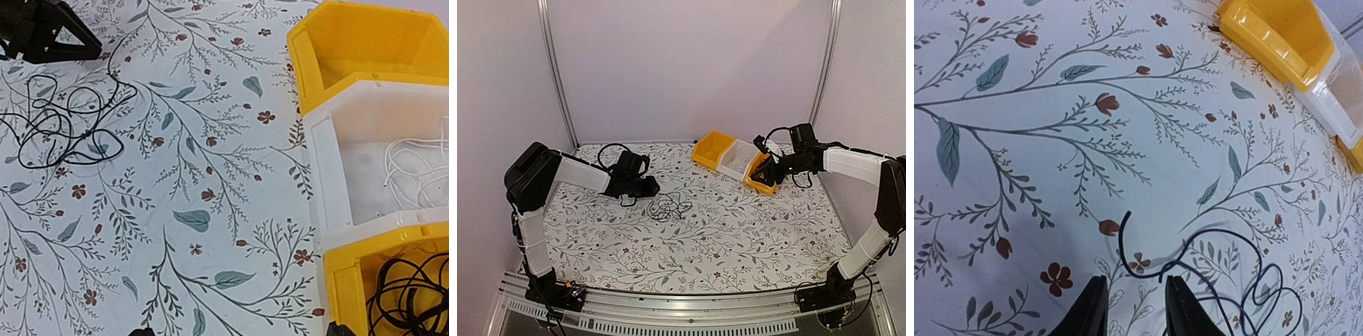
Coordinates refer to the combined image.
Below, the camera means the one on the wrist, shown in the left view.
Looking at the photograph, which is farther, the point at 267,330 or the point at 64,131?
the point at 64,131

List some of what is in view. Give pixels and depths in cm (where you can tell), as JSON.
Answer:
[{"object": "white bin", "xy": [330, 162], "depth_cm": 23.4}, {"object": "thin white cable", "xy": [440, 162]}]

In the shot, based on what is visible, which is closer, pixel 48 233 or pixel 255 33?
pixel 48 233

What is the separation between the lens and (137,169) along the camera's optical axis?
292mm

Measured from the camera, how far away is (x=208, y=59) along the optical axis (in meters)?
0.358

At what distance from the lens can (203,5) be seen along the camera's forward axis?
0.420m

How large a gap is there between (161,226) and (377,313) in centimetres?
19.4

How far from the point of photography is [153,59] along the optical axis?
367 mm

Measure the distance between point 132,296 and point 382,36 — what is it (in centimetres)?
37.0

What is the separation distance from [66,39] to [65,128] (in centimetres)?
15.3

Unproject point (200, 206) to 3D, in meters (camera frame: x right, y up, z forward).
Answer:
(-0.021, -0.033, 0.269)

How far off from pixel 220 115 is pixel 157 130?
0.066 meters

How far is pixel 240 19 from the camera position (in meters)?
0.395

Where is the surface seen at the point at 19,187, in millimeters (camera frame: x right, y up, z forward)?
(-226, -18, 294)

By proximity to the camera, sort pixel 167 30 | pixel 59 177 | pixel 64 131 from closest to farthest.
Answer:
pixel 59 177 → pixel 64 131 → pixel 167 30

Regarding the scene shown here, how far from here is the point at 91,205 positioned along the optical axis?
27.7 centimetres

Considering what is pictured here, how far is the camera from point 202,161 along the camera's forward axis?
0.290 meters

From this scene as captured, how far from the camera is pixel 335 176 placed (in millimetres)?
226
